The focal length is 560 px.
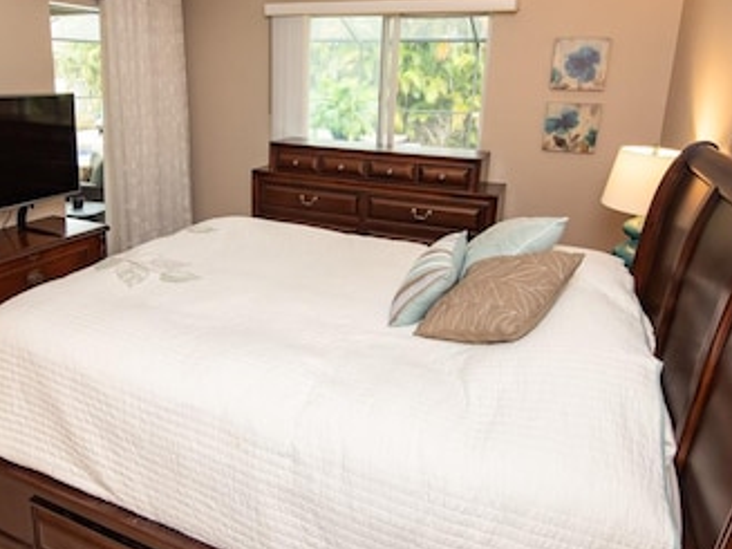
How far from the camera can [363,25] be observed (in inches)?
154

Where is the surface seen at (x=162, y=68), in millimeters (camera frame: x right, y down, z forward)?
(-1556, -1562, 3934)

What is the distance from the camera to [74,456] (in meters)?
1.51

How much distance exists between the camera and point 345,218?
3.81 metres

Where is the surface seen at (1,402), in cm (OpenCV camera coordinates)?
(-108, 37, 158)

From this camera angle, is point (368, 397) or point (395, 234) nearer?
point (368, 397)

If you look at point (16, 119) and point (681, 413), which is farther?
point (16, 119)

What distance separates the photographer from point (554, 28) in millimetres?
3562

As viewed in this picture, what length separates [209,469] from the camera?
1365mm

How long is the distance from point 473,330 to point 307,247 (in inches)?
43.8

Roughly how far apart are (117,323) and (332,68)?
3.04 meters

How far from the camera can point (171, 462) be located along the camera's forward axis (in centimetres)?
140

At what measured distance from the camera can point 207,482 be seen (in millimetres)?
1375

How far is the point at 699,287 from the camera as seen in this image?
154cm

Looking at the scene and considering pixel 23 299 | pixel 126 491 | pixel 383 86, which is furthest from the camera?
pixel 383 86

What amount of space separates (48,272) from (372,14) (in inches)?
106

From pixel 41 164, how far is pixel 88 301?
6.31ft

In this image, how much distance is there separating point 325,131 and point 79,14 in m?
2.04

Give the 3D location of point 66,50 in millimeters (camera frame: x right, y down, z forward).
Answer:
(-2454, -1822, 4124)

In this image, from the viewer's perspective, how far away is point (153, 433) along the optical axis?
55.1 inches

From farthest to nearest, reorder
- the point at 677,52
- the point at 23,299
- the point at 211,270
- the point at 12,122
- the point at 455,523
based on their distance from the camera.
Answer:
the point at 677,52 → the point at 12,122 → the point at 211,270 → the point at 23,299 → the point at 455,523

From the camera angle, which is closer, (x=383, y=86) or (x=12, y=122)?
(x=12, y=122)

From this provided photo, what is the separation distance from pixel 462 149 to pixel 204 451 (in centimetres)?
312
